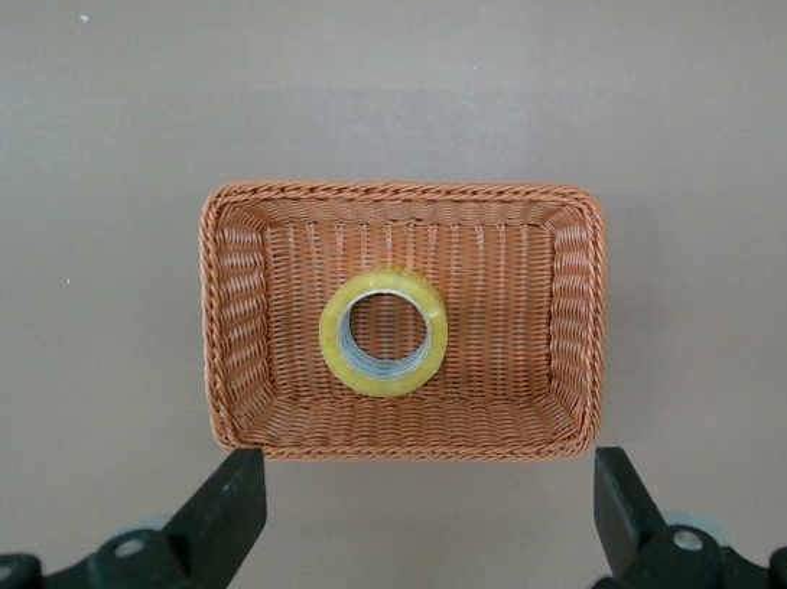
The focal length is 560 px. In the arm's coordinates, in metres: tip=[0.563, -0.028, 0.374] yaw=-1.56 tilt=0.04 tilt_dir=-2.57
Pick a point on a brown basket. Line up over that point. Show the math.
Brown basket: at (511, 253)
Going straight down, the gripper lands at: (446, 266)
Gap right in the image ≈ 0.062 m
Gap up in the image ≈ 0.011 m
Image right, in the arm's axes = (cos(yaw), sin(yaw)) = (cos(-1.56), sin(-1.56)) = (0.011, -1.000)
Image up, in the arm's axes = (-sin(yaw), cos(yaw)) = (1.000, 0.011)
Move = gap right × image right + gap up × image up = 0.062 × (0.011, -1.000) + 0.011 × (1.000, 0.011) = (0.012, -0.062) m
New position = tip + move = (0.563, -0.028) + (0.012, -0.062) = (0.575, -0.090) m
Length of the move = √(0.012² + (-0.062)²) = 0.063 m
Lined up already (within 0.02 m)? 0.063 ≥ 0.02, so no
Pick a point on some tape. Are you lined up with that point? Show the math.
Tape: at (370, 376)
Going straight down, the gripper lands at: (446, 266)
Gap right in the image ≈ -0.069 m
Gap up in the image ≈ -0.090 m
Image right, in the arm's axes = (cos(yaw), sin(yaw)) = (cos(-1.56), sin(-1.56)) = (0.011, -1.000)
Image up, in the arm's axes = (-sin(yaw), cos(yaw)) = (1.000, 0.011)
Move = gap right × image right + gap up × image up = -0.069 × (0.011, -1.000) + (-0.090) × (1.000, 0.011) = (-0.091, 0.068) m
New position = tip + move = (0.563, -0.028) + (-0.091, 0.068) = (0.472, 0.040) m
Length of the move = √((-0.091)² + 0.068²) = 0.114 m
Lined up (within 0.02 m)? 0.114 ≥ 0.02, so no
